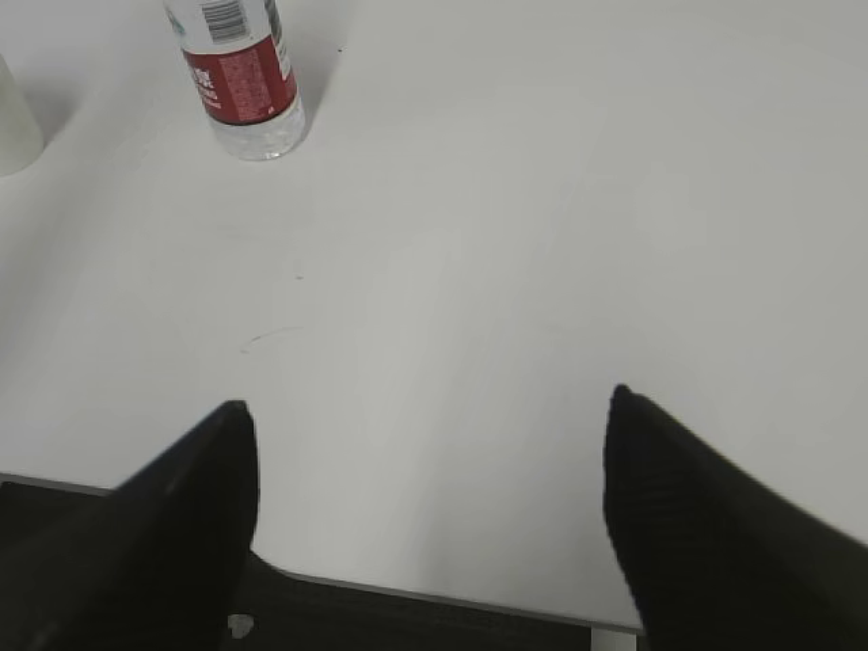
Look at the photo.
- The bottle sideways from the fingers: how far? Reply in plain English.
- It's 4.1in to the left.
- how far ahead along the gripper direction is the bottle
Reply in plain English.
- About 12.6in.
